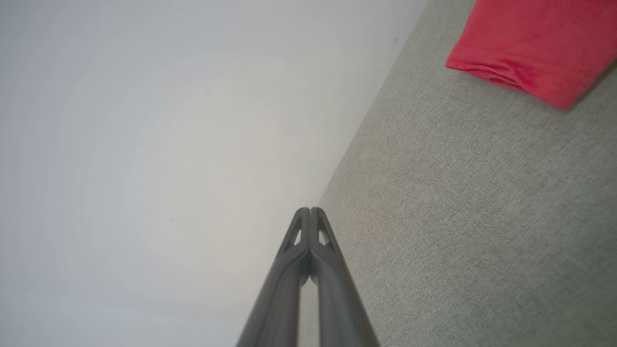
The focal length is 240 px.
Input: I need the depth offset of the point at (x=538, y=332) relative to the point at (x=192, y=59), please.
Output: -325mm.
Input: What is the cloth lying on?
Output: A grey textured surface
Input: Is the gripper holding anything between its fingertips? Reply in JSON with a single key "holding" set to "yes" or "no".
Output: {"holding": "no"}
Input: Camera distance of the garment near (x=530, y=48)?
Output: 132mm.
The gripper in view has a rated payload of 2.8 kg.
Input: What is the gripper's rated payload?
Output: 2.8 kg
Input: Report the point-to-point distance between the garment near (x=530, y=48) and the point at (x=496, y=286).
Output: 138mm.
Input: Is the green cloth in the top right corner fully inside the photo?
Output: The cloth is red, not green, and it's cut off by the edge of the photo.
